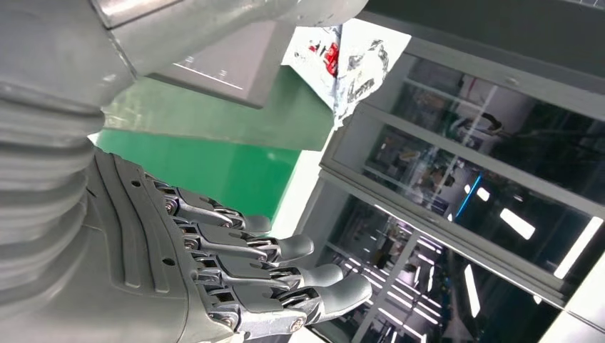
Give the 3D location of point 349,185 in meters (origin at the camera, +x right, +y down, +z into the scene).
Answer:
(0.370, 0.081, 2.439)

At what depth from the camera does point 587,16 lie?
236 millimetres

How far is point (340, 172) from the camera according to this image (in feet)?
8.18

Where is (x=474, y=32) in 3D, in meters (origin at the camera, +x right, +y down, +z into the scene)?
(0.152, -0.125, 0.268)

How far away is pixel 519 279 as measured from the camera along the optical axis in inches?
79.91

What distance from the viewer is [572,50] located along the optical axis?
0.24 metres

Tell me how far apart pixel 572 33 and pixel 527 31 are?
0.03 m

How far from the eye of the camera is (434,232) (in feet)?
7.33

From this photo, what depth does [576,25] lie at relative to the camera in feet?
0.78

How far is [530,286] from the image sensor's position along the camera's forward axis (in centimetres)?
200.5

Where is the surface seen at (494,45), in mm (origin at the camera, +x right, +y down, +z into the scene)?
(166, -112, 263)

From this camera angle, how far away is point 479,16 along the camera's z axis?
0.27m

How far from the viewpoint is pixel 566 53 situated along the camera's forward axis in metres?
0.24
